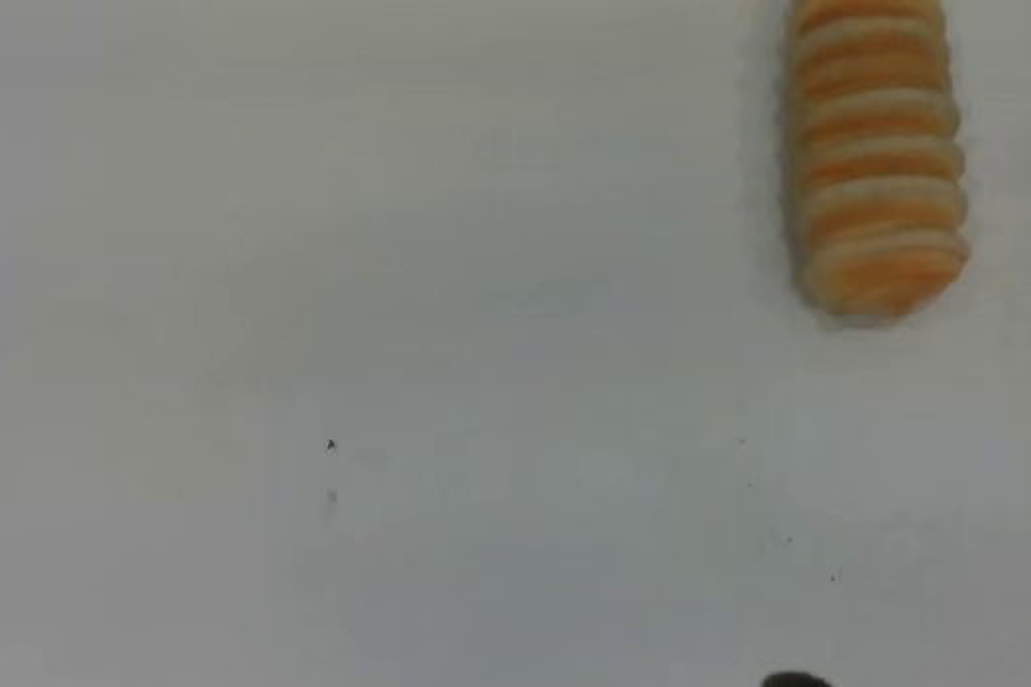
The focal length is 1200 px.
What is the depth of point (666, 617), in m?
0.435
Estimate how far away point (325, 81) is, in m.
0.488
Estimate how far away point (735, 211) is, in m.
0.477
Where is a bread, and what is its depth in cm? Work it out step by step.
Position in the image: (874, 161)
Opposite edges: (788, 161), (962, 154)
Size in pixels = √((962 − 788)² + (161 − 154)²) = 174 px
Actual size ≈ 6.4 cm
Distance from the camera = focal length × actual size / size in pixels = 1200 × 6.4 / 174 = 44.1 cm
